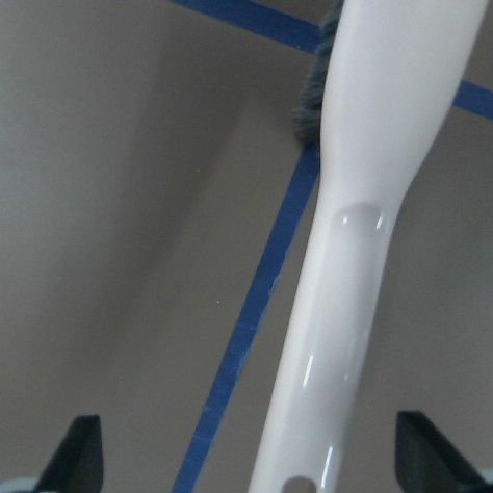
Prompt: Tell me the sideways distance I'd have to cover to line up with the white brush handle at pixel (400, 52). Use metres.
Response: 0.042m right

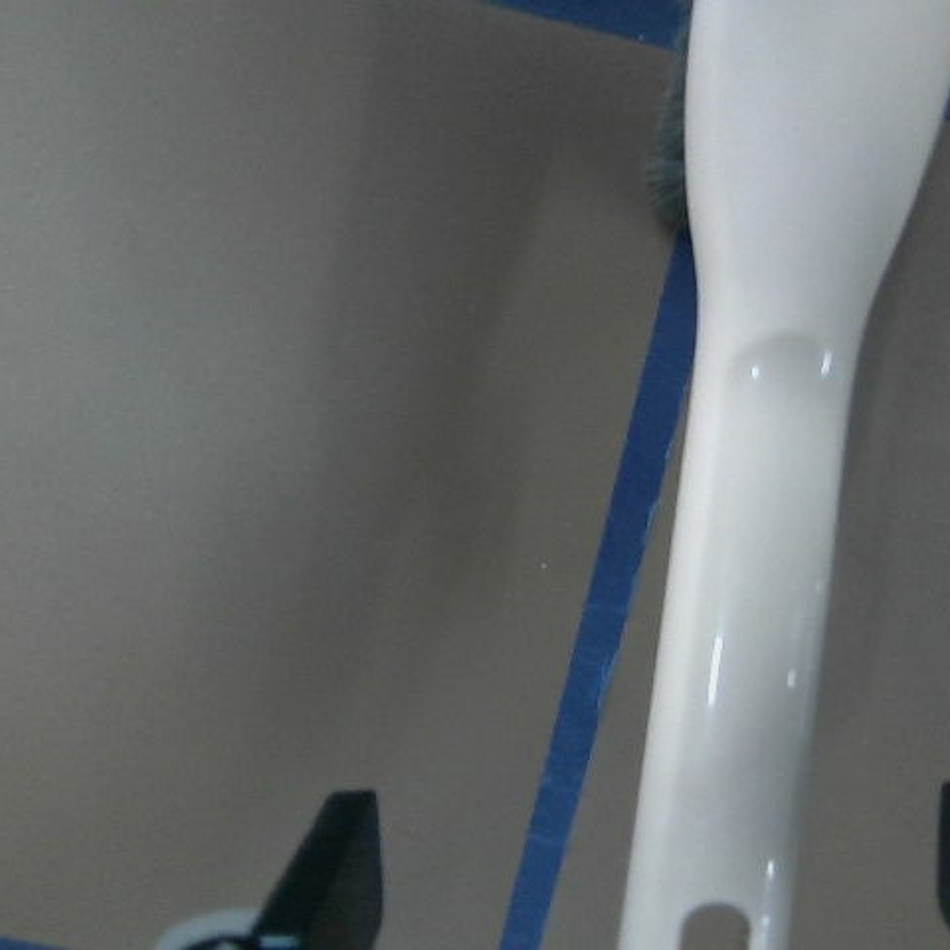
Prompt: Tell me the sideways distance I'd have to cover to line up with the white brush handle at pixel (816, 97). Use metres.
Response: 0.020m right

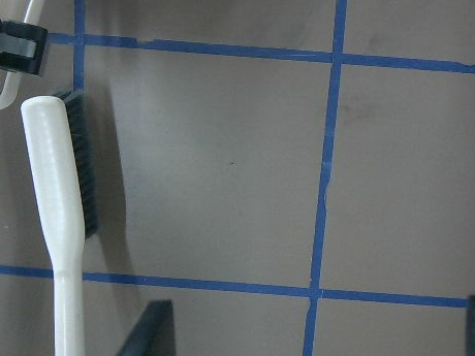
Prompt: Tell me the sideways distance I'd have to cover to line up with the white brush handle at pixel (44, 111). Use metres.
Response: 0.215m left

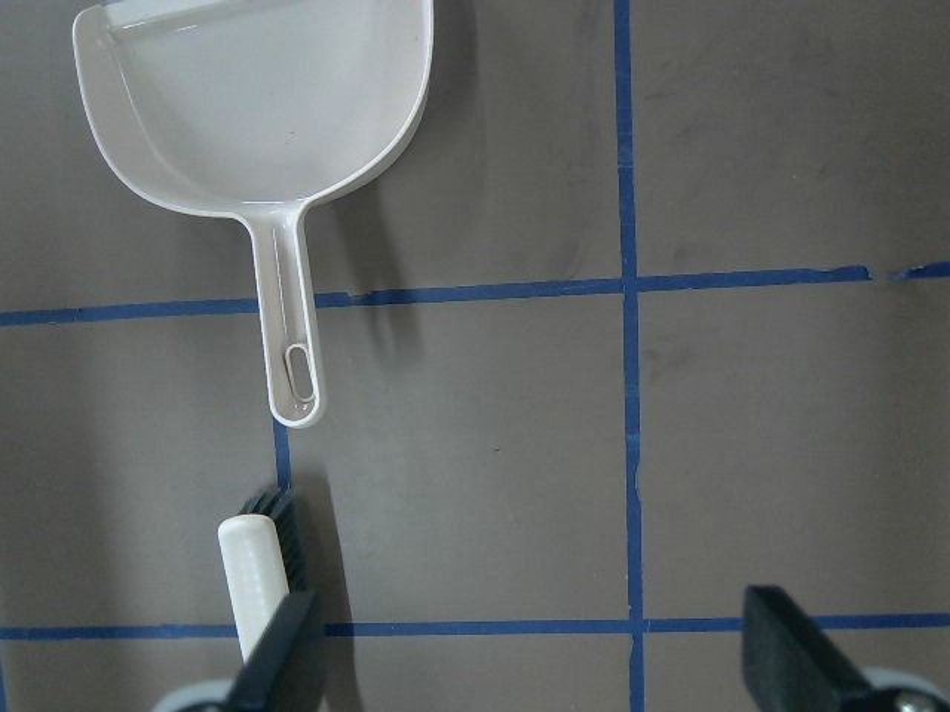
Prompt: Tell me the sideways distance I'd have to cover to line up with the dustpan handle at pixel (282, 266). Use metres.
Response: 0.125m left

